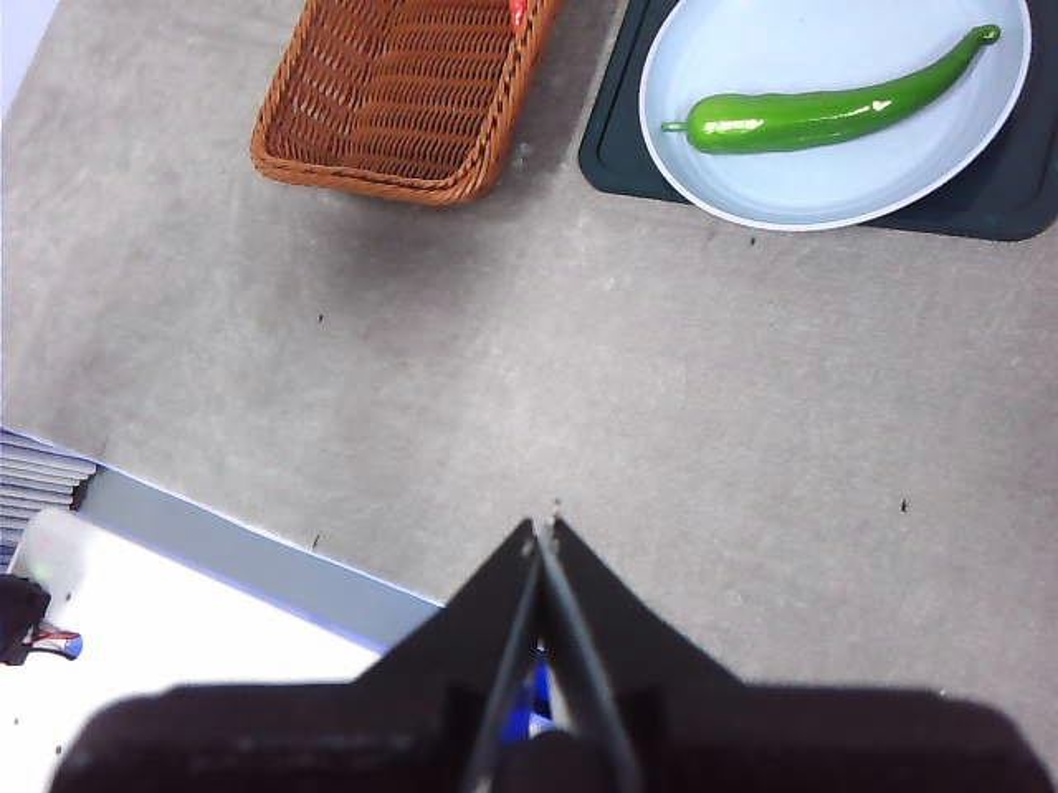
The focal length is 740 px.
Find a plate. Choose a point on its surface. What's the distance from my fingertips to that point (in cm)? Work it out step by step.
Where the fingertips would meet: pixel (541, 537), depth ~ 13.4 cm
Plate: pixel (714, 45), depth ~ 46.1 cm
Forward = object depth - fingertip depth = 46.1 - 13.4 = 32.7 cm
Right of the fingertips ~ 10.6 cm
Down from the fingertips ~ -24.1 cm
Distance = sqrt(forward**2 + right**2 + down**2) = sqrt(32.7**2 + 10.6**2 + (-24.1)**2) = 42.0 cm
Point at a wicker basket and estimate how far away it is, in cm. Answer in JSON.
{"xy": [394, 98], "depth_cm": 54.2}
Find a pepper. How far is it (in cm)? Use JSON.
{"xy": [724, 123], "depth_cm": 41.5}
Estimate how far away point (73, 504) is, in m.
0.57
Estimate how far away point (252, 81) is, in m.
0.62
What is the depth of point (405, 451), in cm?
47.5
